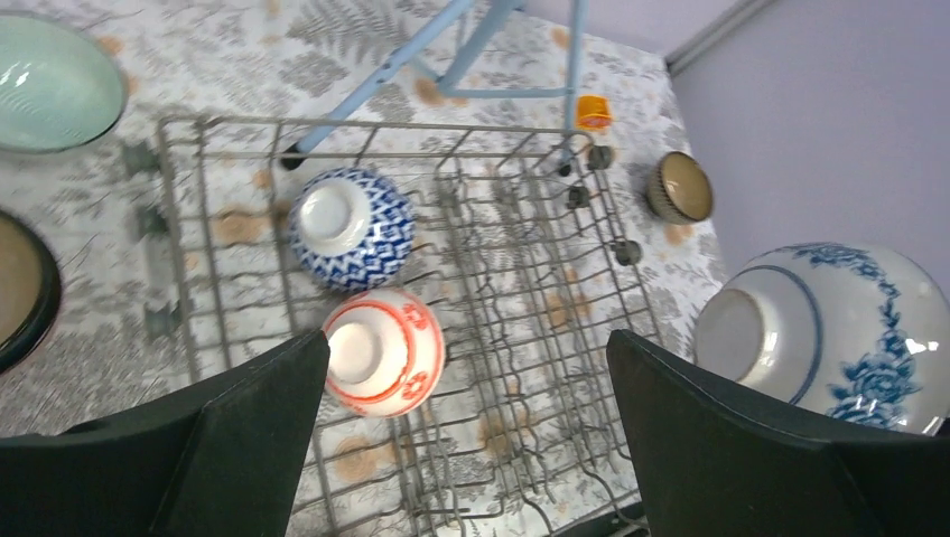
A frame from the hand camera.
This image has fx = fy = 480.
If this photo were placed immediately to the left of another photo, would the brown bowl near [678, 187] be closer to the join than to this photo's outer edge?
yes

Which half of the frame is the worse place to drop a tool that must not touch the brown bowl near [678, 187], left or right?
right

